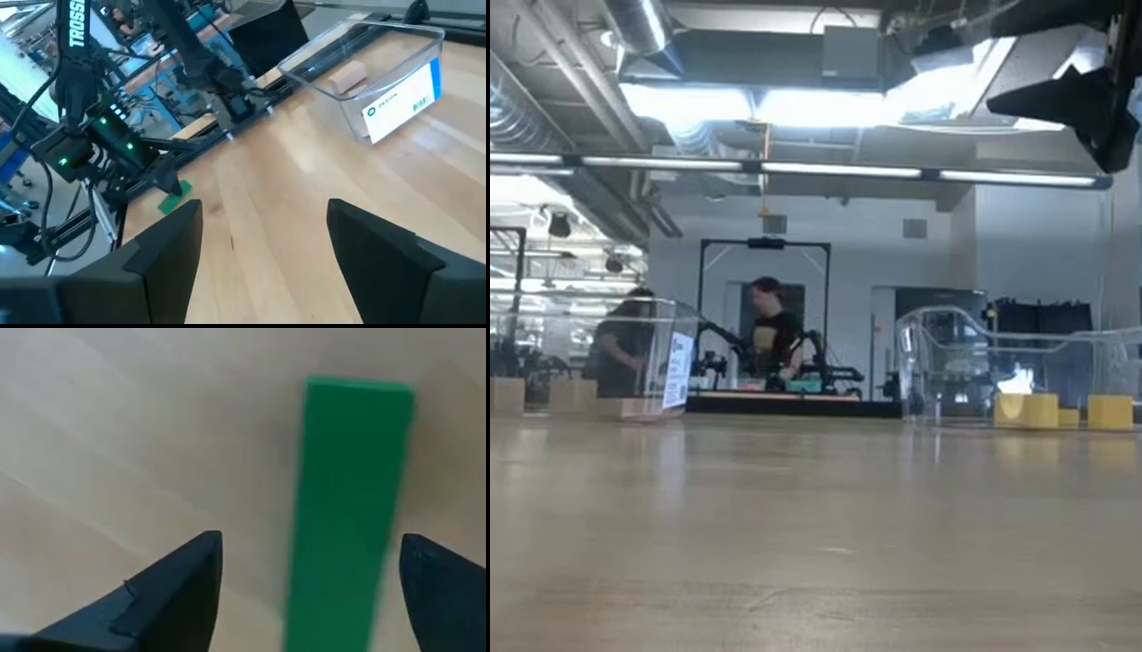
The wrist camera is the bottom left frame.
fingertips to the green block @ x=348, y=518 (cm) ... 2.2
